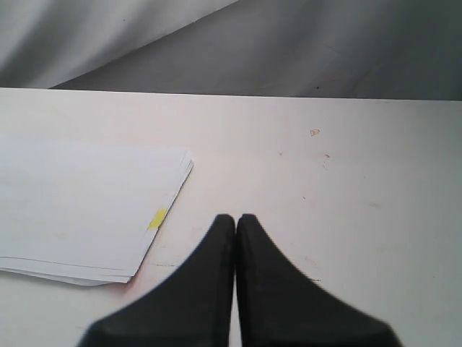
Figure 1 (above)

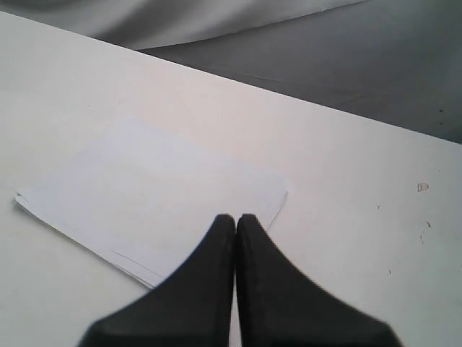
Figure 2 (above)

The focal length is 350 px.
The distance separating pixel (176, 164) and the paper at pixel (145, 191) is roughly 6 centimeters.
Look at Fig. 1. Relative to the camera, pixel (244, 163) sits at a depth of 47 centimeters.
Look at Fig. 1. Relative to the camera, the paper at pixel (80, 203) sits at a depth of 41 centimeters.
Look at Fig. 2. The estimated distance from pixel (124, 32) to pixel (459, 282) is 100 centimeters.
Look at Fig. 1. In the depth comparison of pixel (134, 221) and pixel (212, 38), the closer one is pixel (134, 221).
